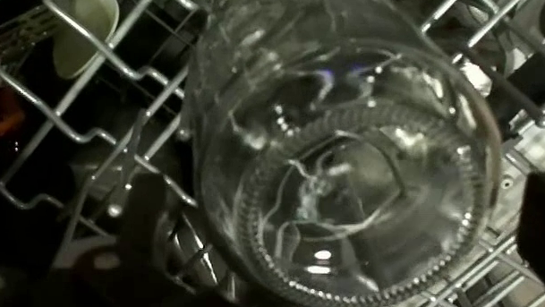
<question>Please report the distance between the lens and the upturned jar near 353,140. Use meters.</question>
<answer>0.151</answer>
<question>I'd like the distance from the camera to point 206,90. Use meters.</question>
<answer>0.186</answer>
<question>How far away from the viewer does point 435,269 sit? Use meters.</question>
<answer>0.161</answer>
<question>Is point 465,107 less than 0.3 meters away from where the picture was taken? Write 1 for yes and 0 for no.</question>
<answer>1</answer>
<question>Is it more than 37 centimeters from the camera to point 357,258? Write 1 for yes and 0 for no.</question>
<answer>0</answer>
